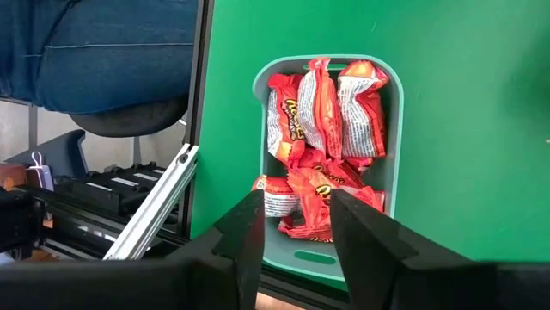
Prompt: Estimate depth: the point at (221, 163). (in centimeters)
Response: About 29.0 centimeters from the camera.

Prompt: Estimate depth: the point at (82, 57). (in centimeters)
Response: About 48.2 centimeters from the camera.

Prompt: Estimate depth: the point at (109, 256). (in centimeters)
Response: About 23.0 centimeters from the camera.

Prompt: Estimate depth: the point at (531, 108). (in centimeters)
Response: About 19.8 centimeters from the camera.

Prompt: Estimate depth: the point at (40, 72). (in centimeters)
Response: About 49.8 centimeters from the camera.

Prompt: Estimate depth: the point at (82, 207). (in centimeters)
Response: About 34.8 centimeters from the camera.

